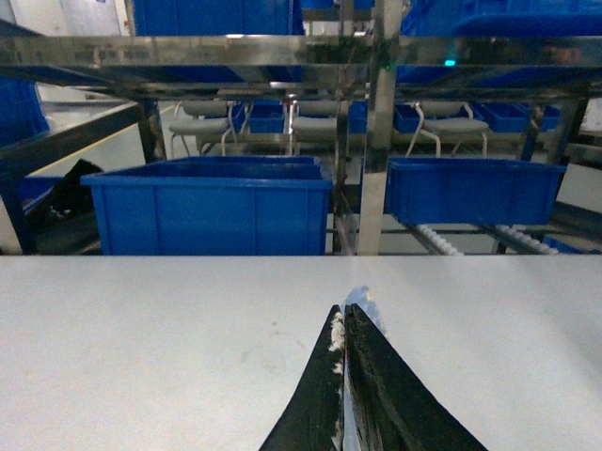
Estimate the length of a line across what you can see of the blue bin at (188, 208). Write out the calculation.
Actual size ≈ 43.8 cm
Opposite edges: (95, 208), (327, 208)
Size in the image = 327 − 95 = 232 px
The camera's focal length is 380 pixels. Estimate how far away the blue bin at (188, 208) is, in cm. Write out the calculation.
Depth = focal length × actual size ÷ size in the image = 380 × 43.8 ÷ 232 = 71.7 cm
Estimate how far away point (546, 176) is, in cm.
105.6
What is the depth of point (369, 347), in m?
0.080
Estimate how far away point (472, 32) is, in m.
0.548
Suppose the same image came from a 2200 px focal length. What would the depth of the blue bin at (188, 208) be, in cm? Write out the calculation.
Depth = focal length × actual size ÷ size in the image = 2200 × 43.8 ÷ 232 = 415.3 cm
